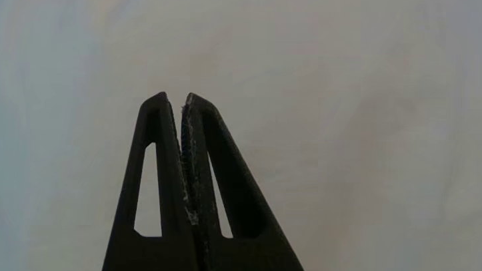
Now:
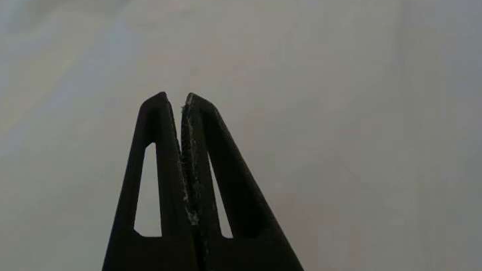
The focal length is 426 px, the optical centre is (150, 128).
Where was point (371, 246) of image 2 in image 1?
[440, 53]
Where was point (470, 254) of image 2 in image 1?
out of view
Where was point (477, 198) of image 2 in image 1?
out of view
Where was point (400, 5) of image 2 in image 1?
out of view
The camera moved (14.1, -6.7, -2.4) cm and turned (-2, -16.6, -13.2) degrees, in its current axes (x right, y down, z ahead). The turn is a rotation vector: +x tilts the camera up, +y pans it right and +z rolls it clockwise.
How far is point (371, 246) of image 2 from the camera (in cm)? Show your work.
In image 1: (440, 53)
Lens distortion: small
With the camera's turn undone = (440, 53) rotated by (2, 16.6, 13.2) degrees = (691, 119)
Shift in x = 691 - 371 = 320 px
Pixels from centre = 691 - 150 = 541 px
Depth = (focal length · move right - pixels from centre · move ahead) / shift = (426 · 14.1 - 541 · (-2.4)) / 320 = (6006.6 - (-1298.4)) / 320 = 7305 / 320 = 22.8 cm
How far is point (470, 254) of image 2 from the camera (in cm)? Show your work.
In image 1: out of view, so can't triangulate
Depth ≈ 20.1 cm
